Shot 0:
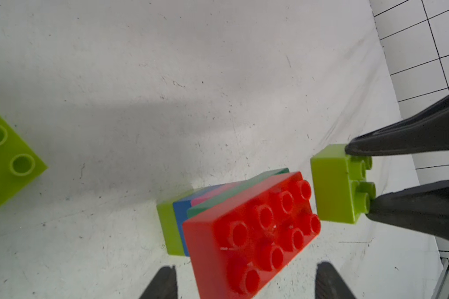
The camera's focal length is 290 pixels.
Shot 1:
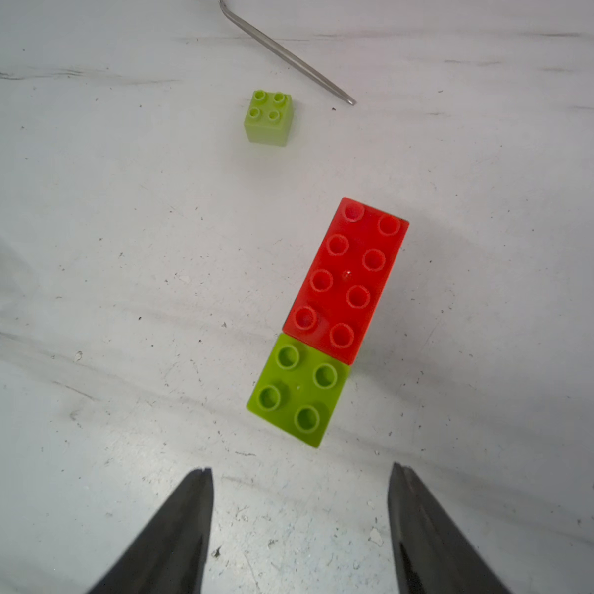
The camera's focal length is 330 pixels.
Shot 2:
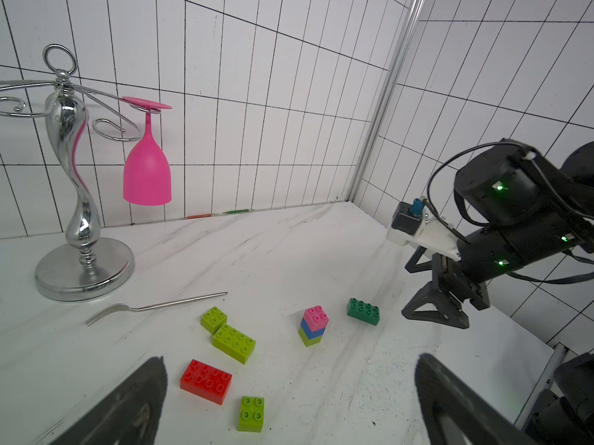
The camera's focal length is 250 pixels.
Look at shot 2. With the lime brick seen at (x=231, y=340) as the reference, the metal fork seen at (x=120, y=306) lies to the left in the picture.
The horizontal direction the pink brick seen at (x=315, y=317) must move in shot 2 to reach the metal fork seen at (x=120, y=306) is left.
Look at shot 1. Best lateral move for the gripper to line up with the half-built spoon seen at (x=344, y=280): right.
